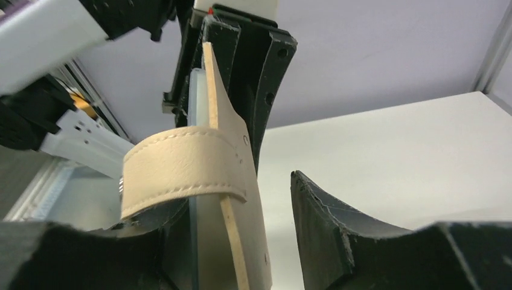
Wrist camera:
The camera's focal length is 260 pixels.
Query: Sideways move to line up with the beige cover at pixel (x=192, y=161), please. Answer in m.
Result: Left: 0.017 meters
